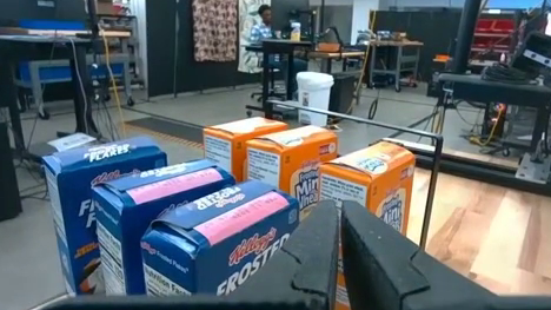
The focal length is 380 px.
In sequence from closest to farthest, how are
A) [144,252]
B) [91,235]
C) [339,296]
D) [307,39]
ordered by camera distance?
[144,252] → [91,235] → [339,296] → [307,39]

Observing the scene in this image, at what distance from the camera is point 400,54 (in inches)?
219.45

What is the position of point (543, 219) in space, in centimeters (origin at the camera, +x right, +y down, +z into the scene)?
(40.5, 9.8, 54.5)

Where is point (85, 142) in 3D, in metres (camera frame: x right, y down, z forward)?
(-1.518, -0.105, 3.169)

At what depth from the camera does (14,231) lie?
217.3 cm

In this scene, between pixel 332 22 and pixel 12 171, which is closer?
pixel 12 171

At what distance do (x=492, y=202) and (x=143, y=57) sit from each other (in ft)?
17.534

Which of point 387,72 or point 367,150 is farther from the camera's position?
point 387,72

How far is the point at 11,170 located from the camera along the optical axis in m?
2.243

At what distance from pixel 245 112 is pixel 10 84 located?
2.465 meters

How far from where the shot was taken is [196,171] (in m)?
0.239

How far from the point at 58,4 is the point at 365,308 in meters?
3.456

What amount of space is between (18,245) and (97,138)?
4.752 feet

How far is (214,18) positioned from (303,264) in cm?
613.1

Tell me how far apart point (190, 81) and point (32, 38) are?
10.230ft

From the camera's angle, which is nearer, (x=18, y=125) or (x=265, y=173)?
(x=265, y=173)

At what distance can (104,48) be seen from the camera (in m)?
3.271

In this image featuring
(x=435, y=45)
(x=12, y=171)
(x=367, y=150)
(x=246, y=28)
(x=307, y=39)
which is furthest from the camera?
(x=246, y=28)

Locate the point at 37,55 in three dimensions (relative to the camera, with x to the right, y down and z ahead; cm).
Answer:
(-175.8, -73.4, 293.1)

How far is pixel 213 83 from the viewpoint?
6.070m

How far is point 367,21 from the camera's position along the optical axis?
562.6 cm

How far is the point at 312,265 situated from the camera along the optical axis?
0.067 meters

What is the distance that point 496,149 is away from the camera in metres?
3.657
